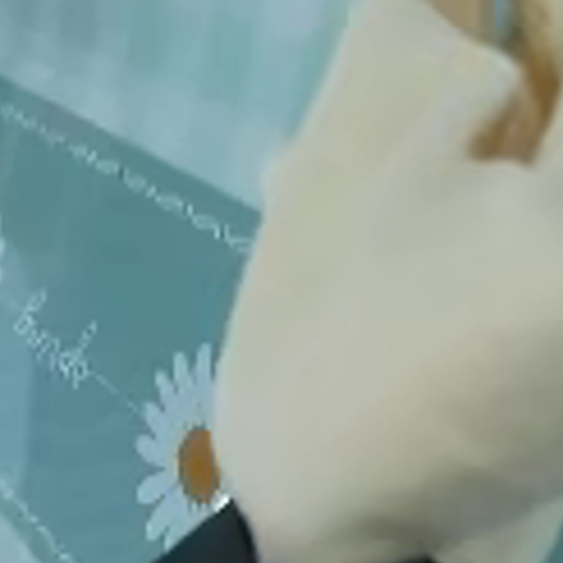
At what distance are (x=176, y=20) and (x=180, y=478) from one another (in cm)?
24.9

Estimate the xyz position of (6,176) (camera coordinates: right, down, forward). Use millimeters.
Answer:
(-190, -73, 726)

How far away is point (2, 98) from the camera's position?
28.85 inches

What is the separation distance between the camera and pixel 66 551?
2.143ft

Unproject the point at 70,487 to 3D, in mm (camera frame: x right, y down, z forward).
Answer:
(-131, 128, 650)

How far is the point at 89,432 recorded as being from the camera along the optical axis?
63.8 centimetres

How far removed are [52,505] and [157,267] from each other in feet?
0.61

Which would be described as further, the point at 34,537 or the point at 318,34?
the point at 34,537

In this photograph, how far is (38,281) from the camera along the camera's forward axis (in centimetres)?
68.5

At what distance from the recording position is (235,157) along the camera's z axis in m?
0.53

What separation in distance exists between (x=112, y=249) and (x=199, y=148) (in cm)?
9.8

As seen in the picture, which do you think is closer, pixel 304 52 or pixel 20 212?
pixel 304 52

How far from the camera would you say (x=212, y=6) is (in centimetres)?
54.7

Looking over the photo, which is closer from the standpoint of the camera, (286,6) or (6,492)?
(286,6)

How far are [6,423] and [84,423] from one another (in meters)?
0.10

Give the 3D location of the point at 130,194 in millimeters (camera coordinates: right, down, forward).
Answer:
(-87, -50, 606)

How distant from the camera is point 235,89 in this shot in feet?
1.75

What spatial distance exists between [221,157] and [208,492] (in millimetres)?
174

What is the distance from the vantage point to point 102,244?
2.058ft

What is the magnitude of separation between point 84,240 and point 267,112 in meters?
0.18

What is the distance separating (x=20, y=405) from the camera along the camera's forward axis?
2.298 feet
